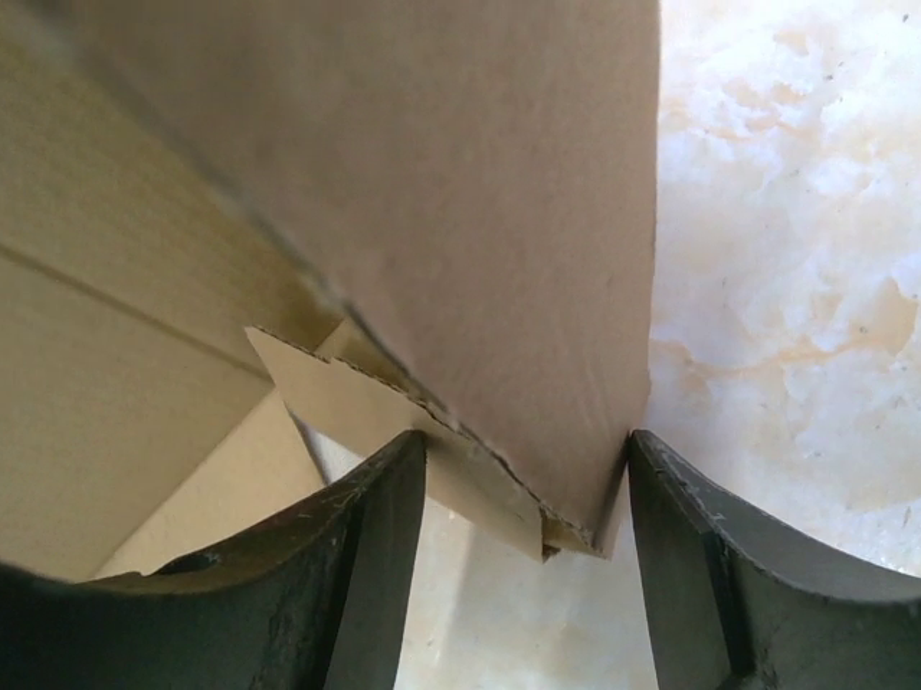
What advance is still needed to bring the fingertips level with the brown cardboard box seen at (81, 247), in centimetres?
1.4 cm.

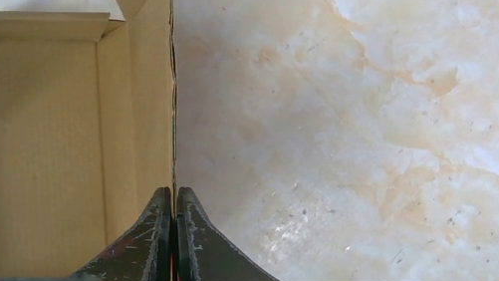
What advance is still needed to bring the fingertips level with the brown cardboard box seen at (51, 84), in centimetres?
12.3 cm.

